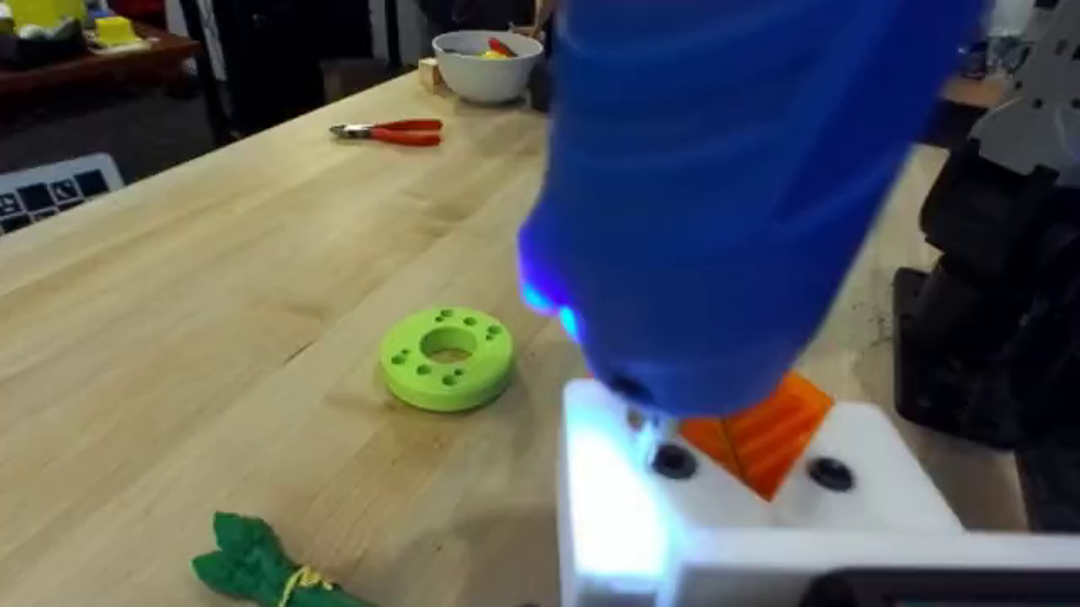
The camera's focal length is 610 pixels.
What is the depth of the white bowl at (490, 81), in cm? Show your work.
True size ~ 12.4 cm
Edge pixels: (439, 66), (532, 66)
Size in the image = 532 - 439 = 93 px
Depth = focal length * true size / size in the image = 610 * 12.4 / 93 = 81.3 cm
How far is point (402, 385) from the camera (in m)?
0.380
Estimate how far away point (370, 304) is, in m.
0.474
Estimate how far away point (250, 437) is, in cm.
36.4
